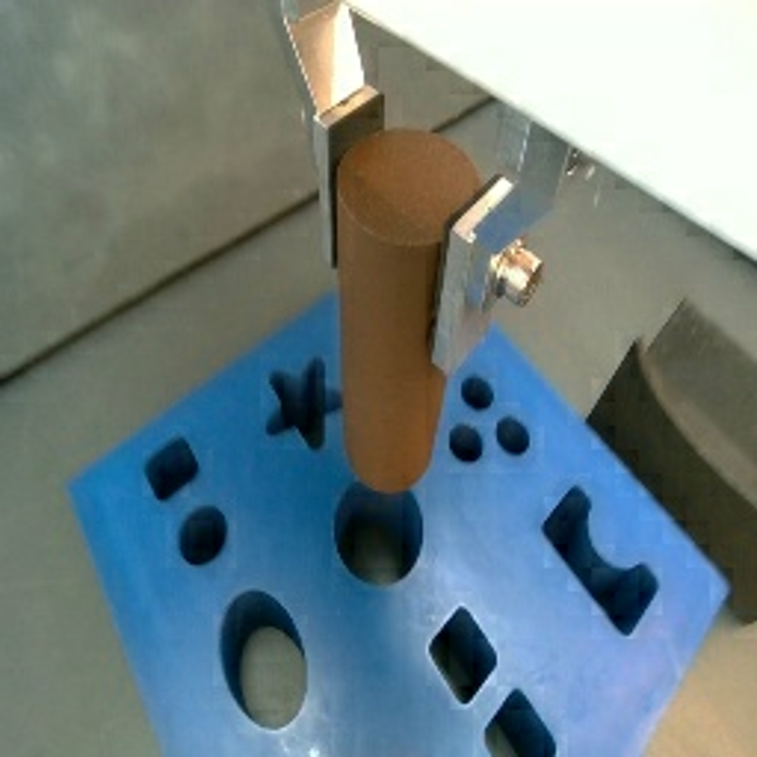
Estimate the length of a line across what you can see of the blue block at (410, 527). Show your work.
Real span ≈ 28.6 cm
Opposite edges: (84, 527), (675, 527)
Span in the image = 675 − 84 = 591 px
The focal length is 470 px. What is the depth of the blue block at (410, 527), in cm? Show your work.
Depth = focal length × real span / span in the image = 470 × 28.6 / 591 = 22.7 cm
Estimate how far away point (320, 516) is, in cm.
22.2
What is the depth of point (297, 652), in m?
0.239
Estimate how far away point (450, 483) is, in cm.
23.4
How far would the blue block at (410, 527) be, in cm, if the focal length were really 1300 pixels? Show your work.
Depth = focal length × real span / span in the image = 1300 × 28.6 / 591 = 62.9 cm
